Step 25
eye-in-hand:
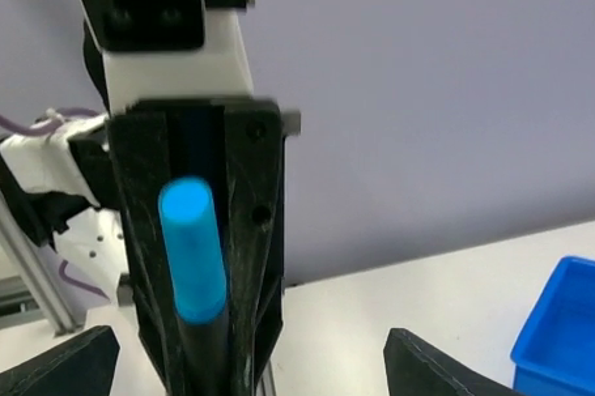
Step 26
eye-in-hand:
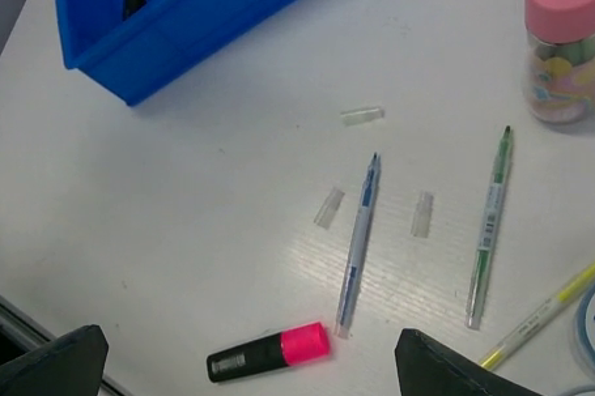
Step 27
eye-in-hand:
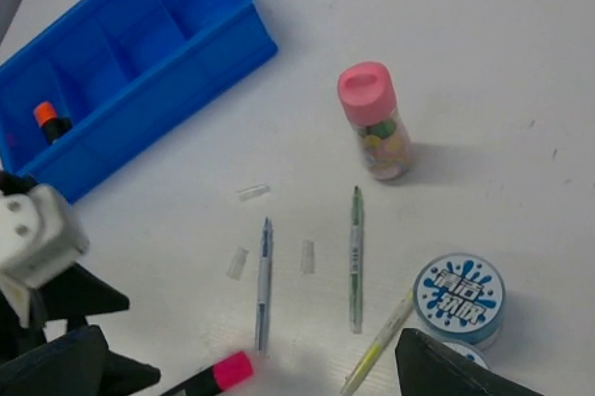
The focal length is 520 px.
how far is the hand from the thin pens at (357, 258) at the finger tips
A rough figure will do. The gap from the gripper tips to the thin pens at (357, 258) is around 339 mm.
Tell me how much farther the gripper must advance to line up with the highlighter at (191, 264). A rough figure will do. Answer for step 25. Along the tool axis, the highlighter at (191, 264) sits beyond the tool tip by 11 mm.
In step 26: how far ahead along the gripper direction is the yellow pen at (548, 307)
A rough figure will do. Projected onto the approach axis, the distance from the fingertips to the yellow pen at (548, 307) comes to 110 mm.
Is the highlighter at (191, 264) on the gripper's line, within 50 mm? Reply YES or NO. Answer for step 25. YES
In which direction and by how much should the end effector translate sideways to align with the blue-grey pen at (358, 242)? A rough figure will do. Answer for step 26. The side-to-side move that centers the gripper on the blue-grey pen at (358, 242) is 74 mm to the right.
